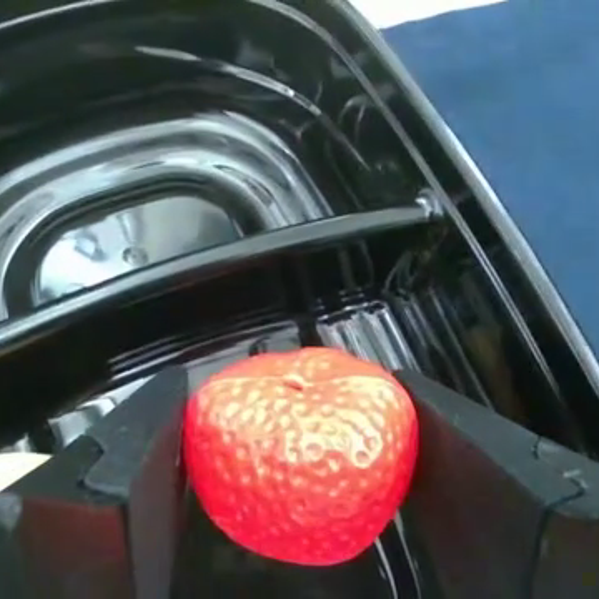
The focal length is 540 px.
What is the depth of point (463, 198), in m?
0.119
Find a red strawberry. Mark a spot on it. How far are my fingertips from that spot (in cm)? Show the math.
Where the fingertips would meet: pixel (303, 398), depth ≈ 11.0 cm
Red strawberry: pixel (300, 426), depth ≈ 7.8 cm
Forward = object depth - fingertip depth = 7.8 - 11.0 = -3.2 cm
Right of the fingertips ≈ -0.3 cm
Down from the fingertips ≈ -0.1 cm
Straight-line distance = √(forward² + right² + down²) = √((-3.2)² + (-0.3)² + (-0.1)²) = 3.2 cm
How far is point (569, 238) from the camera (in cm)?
15.2
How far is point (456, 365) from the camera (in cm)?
13.1
